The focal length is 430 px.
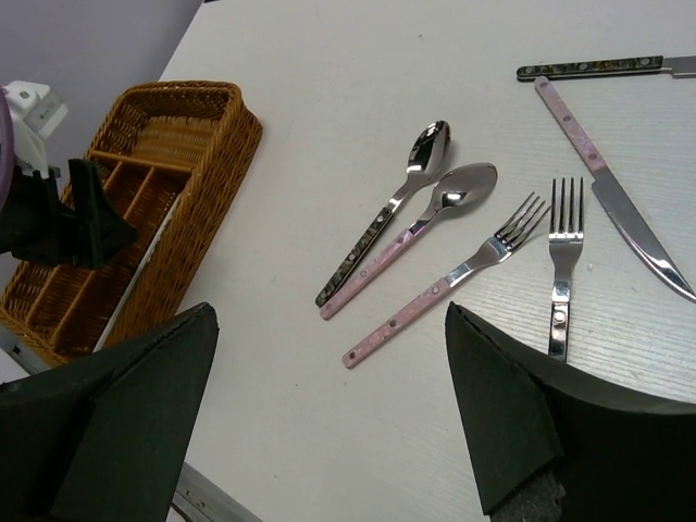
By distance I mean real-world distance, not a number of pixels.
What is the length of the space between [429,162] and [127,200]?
44.7 centimetres

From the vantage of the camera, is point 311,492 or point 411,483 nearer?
point 411,483

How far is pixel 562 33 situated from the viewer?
0.41m

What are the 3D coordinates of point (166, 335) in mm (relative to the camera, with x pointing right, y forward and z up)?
(-47, 110, -18)

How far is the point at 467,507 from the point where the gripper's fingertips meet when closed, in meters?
0.23

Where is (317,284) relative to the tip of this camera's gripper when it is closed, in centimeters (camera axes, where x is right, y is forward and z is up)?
(-2.5, 28.1, -0.1)

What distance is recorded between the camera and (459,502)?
300 mm

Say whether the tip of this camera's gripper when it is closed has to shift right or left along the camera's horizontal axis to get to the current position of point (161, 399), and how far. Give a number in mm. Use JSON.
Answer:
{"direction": "left", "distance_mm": 40}

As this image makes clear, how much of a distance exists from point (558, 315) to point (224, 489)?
32.9cm

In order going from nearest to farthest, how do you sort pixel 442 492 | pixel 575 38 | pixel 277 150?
pixel 442 492 → pixel 575 38 → pixel 277 150

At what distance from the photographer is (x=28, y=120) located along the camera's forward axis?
0.33m

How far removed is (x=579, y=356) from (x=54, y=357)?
539 millimetres

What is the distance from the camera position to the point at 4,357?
647 mm

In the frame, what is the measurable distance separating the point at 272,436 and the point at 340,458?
73mm

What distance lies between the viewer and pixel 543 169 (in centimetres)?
36.5

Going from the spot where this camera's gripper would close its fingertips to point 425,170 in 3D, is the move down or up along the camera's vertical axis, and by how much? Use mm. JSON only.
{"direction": "up", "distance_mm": 108}

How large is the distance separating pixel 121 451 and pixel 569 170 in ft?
1.22

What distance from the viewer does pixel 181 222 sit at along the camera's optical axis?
48.2 centimetres

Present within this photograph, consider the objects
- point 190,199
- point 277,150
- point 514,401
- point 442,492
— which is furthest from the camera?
point 277,150

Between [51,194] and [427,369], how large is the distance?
0.35 meters

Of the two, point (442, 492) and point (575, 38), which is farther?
point (575, 38)

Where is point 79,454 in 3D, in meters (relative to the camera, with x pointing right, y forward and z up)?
(-0.047, 0.074, -0.033)

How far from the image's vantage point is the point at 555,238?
0.34m

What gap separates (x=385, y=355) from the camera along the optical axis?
36.9 centimetres

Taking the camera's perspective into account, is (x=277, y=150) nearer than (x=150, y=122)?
Yes

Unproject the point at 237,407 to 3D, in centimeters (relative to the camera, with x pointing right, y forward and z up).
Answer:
(-10.9, 41.9, -13.8)

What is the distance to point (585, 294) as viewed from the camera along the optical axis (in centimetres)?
31.3
